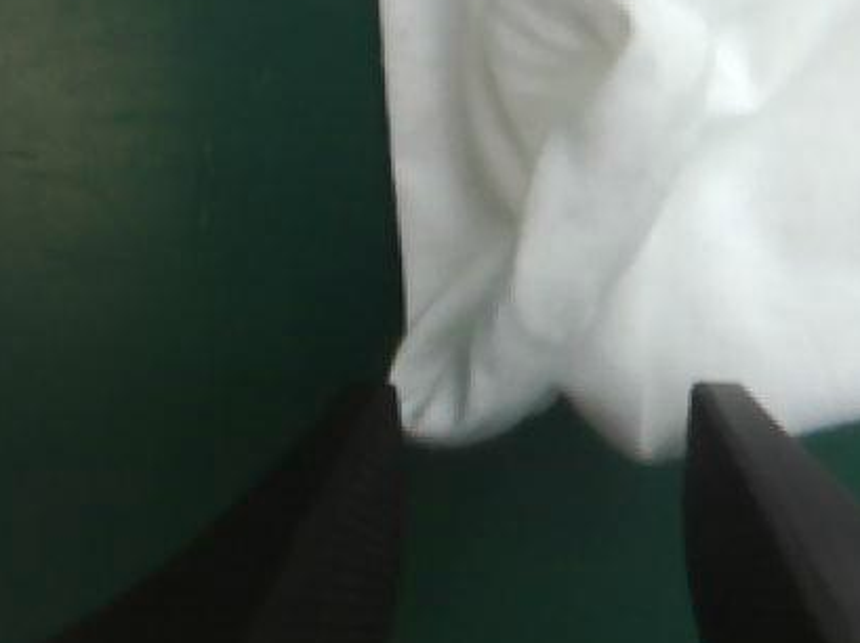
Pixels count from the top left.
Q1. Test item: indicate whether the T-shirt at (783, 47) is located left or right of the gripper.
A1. right

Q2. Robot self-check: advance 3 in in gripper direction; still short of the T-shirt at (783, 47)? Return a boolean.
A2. False

